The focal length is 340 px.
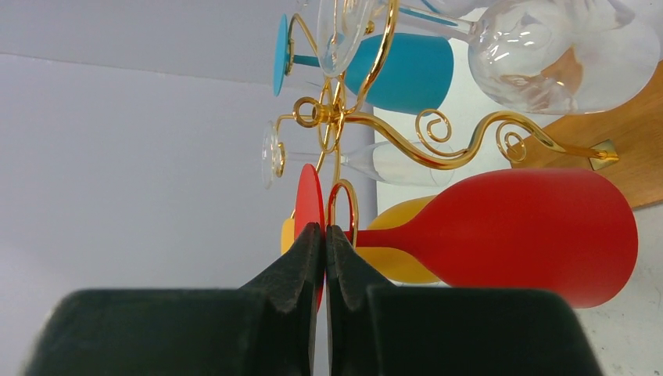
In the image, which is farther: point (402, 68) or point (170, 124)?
point (170, 124)

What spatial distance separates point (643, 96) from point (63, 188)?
850mm

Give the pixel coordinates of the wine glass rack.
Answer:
[438, 150]

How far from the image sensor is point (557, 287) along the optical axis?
0.171 meters

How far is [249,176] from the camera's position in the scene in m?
0.747

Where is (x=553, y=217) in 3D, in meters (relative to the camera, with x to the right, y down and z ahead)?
(0.112, 0.015, 0.168)

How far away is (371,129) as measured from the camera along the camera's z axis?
34.47 inches

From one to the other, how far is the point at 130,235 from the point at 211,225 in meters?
0.149

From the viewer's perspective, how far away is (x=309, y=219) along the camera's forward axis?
162 mm

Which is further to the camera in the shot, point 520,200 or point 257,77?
point 257,77

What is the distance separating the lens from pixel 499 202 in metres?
0.172

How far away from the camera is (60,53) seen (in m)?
0.619

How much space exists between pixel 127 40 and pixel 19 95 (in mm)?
232

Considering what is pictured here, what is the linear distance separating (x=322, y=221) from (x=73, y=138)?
0.700 meters

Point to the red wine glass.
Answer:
(532, 236)

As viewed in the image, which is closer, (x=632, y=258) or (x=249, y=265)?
(x=632, y=258)

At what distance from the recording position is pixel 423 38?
34.0 cm

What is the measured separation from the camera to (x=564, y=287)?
0.171 m

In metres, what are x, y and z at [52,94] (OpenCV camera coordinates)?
(-0.523, -0.176, 0.634)
